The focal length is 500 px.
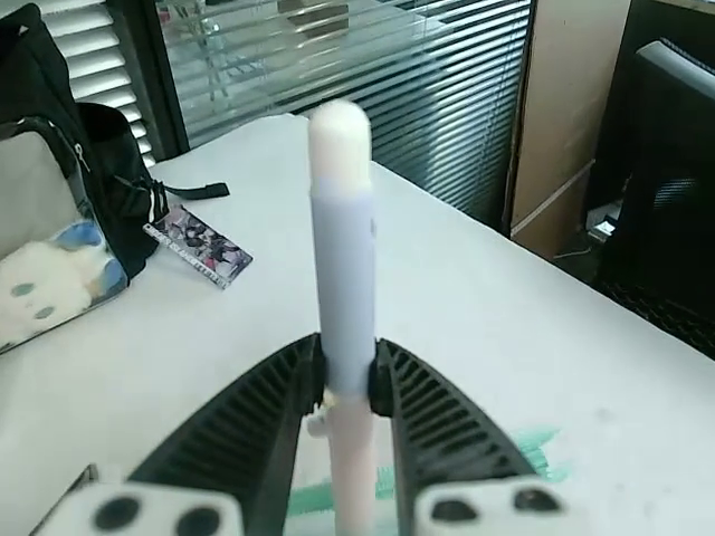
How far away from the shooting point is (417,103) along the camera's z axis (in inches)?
38.05

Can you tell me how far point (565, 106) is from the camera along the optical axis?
45.70 inches

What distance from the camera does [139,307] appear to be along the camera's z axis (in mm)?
488

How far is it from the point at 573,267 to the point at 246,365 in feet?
4.351

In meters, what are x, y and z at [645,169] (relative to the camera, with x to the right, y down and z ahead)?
(0.306, -0.110, 0.560)

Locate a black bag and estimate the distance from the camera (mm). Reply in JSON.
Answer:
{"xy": [78, 168], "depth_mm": 419}

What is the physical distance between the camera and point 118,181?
0.456m

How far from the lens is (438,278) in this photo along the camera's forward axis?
0.519m

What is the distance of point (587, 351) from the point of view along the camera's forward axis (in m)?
0.454

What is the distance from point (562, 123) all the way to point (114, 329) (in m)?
1.072

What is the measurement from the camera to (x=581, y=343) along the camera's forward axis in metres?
0.460

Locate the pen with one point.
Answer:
(342,256)

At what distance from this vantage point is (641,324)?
0.475 metres

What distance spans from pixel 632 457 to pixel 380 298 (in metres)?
0.248

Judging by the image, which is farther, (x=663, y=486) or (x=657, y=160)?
(x=657, y=160)

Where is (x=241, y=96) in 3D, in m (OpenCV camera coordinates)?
(-0.182, -0.247, 0.725)

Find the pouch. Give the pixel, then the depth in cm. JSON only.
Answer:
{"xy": [541, 457], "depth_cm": 38.2}

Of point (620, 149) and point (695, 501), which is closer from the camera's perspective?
point (695, 501)

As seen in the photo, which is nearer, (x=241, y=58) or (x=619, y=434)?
(x=619, y=434)

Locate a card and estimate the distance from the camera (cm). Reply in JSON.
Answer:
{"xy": [201, 239], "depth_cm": 51.8}

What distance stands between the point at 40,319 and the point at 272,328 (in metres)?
0.198
